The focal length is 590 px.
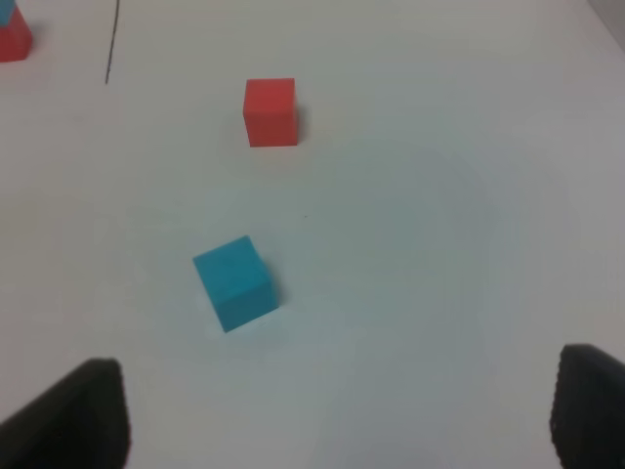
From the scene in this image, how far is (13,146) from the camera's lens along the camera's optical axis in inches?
20.52

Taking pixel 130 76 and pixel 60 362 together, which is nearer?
pixel 60 362

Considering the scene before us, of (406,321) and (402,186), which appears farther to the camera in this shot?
(402,186)

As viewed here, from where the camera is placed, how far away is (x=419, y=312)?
40.1cm

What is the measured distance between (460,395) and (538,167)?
21.2 cm

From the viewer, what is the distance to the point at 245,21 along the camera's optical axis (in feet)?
2.068

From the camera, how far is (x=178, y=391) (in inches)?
14.64

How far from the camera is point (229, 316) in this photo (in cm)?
38.4

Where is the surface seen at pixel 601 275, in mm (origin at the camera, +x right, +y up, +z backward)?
(198, -27, -415)

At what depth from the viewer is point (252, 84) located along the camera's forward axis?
49.3 cm

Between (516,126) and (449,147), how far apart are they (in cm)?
6.3

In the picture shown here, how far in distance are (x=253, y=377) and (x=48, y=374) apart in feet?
0.431

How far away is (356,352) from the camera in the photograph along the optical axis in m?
0.384

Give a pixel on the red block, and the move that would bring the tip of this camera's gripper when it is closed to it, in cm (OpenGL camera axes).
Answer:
[270,111], offset (-3.7, 12.8, -35.2)

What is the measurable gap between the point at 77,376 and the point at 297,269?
1.068ft

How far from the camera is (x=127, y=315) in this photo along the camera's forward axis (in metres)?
0.408

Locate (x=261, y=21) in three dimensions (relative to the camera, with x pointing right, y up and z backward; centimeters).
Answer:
(-5.6, 22.4, -62.8)

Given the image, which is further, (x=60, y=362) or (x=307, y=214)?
(x=307, y=214)

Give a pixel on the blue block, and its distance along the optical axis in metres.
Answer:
(235, 281), 0.377 metres
